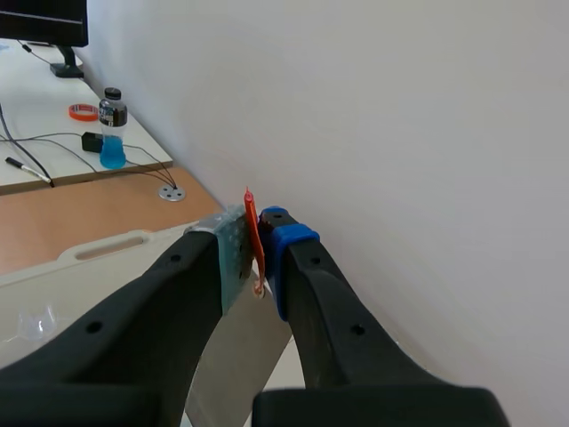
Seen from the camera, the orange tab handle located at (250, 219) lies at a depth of 12.5 cm.
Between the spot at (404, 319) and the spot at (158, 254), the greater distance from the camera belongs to the spot at (404, 319).
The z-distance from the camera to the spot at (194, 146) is 104.6 cm.
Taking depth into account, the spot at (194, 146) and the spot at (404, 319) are 75.3 cm apart.
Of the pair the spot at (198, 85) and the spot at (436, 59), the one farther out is the spot at (198, 85).
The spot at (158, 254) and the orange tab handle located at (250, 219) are 44.4 cm apart.
